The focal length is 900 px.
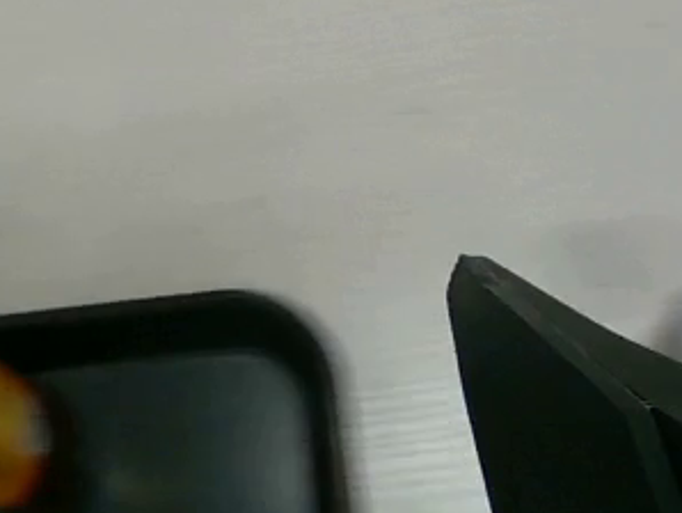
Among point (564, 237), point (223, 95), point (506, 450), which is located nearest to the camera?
point (506, 450)

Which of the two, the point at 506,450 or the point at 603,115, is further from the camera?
the point at 603,115

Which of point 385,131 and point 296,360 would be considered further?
point 385,131

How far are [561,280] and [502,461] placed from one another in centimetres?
21.8

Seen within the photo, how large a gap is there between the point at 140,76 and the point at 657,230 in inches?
8.49

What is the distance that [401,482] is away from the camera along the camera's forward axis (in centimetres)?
31.5

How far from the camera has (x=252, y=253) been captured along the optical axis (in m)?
0.35

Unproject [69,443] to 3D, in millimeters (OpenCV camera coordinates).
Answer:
(-98, 67, 322)

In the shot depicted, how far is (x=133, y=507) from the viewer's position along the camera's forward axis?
1.030 feet

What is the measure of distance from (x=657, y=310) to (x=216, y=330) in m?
0.16

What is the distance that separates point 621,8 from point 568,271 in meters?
0.12

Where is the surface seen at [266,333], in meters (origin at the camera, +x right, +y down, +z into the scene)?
(-0.027, 0.027, 0.324)

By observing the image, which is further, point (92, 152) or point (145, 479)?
point (92, 152)

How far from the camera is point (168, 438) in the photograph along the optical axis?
0.32 m

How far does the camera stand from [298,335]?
31.5cm

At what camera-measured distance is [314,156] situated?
1.188 feet

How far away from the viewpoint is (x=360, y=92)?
0.37 m

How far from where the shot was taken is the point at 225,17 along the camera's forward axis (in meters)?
0.39

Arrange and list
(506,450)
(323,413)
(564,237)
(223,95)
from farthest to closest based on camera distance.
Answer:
(223,95)
(564,237)
(323,413)
(506,450)

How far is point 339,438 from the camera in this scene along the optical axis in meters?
0.30

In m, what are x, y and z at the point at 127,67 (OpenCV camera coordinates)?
(-0.094, -0.082, 0.381)

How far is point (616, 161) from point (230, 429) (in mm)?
177

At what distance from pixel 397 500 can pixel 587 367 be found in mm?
223
